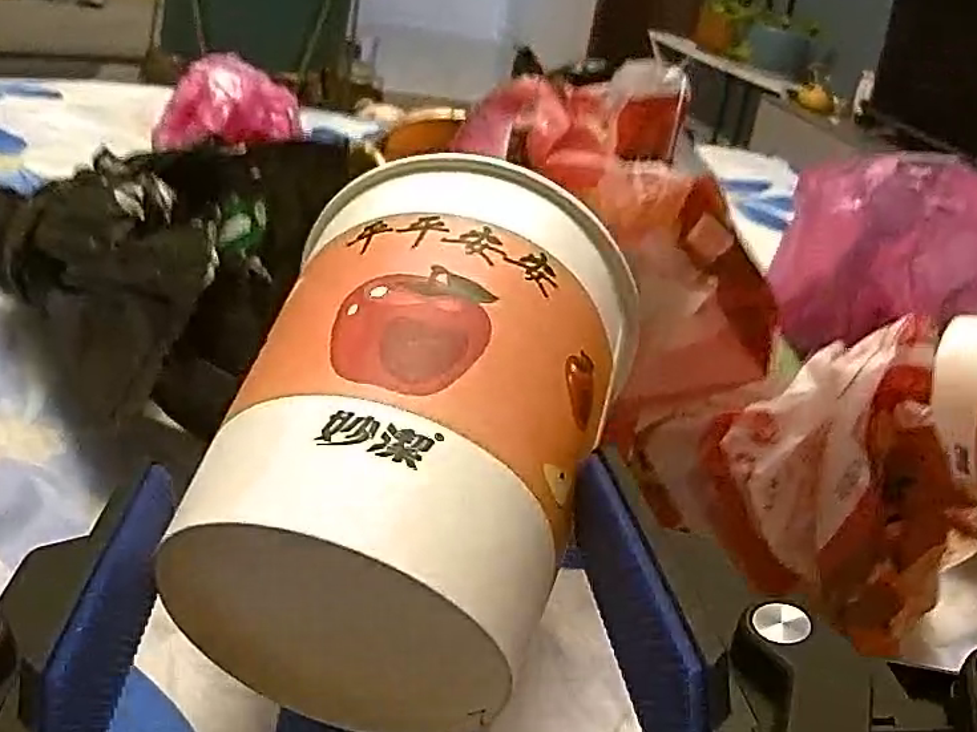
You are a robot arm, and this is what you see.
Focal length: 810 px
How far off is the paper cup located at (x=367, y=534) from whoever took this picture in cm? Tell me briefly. It's roughly 9.2 cm from the lens.
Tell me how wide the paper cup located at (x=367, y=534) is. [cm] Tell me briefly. About 5.1 cm across.
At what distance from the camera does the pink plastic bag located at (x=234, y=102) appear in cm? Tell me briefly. Its depth is about 32.0 cm.
